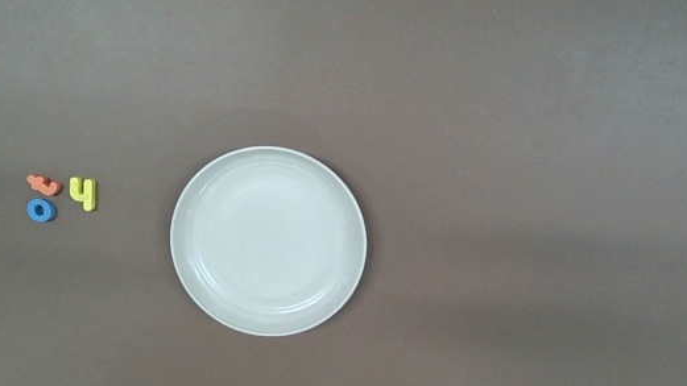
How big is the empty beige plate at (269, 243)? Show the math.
Real size ≈ 19.9 cm
Opposite edges: (170, 241), (367, 241)
Apparent size = 367 − 170 = 197 px
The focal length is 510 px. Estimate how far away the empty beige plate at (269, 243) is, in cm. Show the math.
Depth = focal length × real size ÷ apparent size = 510 × 19.9 ÷ 197 = 51.5 cm
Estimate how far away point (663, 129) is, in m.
0.51
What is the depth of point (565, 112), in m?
0.51
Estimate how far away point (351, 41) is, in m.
0.49
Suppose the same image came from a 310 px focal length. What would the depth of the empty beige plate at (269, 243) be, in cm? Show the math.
Depth = focal length × real size ÷ apparent size = 310 × 19.9 ÷ 197 = 31.3 cm
